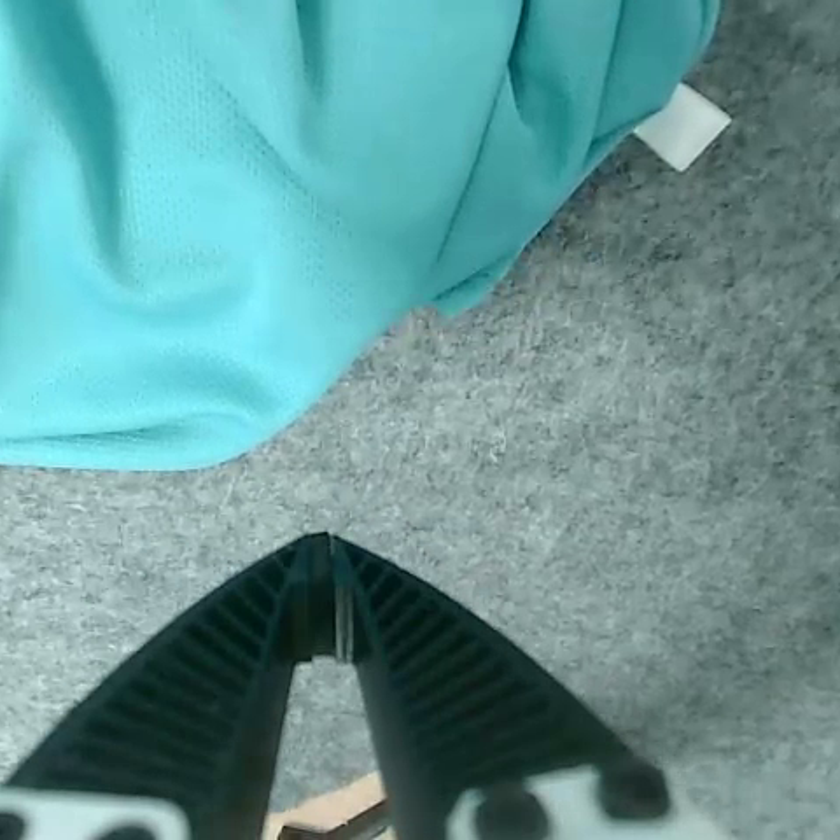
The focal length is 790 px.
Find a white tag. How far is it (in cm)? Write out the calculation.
Location: (679, 126)
Endpoints: (664, 108), (706, 148)
Size in the image = sqrt((706 - 664)^2 + (148 - 108)^2) = 58 px
Physical size: about 1.1 cm
Depth = focal length * physical size / size in the image = 790 * 1.1 / 58 = 15.0 cm
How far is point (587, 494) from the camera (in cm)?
20.1
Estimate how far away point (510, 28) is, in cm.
12.7
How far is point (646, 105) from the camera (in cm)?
14.3
